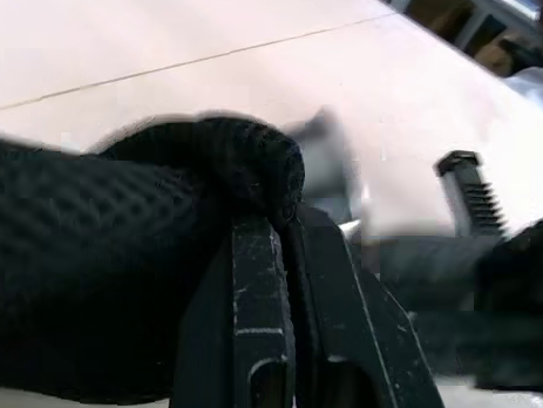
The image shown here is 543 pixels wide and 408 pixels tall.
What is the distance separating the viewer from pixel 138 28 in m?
0.346

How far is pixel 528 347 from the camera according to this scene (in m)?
0.118

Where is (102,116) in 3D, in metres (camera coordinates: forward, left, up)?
(0.265, 0.100, 0.052)

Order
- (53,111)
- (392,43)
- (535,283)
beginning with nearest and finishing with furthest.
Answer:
(535,283) → (53,111) → (392,43)

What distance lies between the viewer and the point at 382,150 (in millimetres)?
372

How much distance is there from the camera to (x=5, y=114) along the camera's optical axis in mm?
233

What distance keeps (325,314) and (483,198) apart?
0.141 m

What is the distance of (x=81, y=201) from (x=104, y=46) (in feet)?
0.904

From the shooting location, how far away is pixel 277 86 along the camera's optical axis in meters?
0.374

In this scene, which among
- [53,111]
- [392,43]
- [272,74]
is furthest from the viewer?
[392,43]

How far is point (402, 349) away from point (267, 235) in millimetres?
27

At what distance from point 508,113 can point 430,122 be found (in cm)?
16.2

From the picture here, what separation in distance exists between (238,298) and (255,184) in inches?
1.00

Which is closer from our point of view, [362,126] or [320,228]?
[320,228]

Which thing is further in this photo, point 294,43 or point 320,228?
point 294,43

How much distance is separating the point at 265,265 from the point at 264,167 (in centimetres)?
2.0

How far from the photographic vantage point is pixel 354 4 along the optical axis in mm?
596

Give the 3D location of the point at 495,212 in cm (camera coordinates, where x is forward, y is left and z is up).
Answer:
(18.2, -8.4, -0.3)

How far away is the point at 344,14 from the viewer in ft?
1.811

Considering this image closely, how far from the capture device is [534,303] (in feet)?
0.393

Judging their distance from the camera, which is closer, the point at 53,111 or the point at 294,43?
the point at 53,111

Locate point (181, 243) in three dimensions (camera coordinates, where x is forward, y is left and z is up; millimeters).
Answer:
(84, 17, -7)

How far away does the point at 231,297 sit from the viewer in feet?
0.217
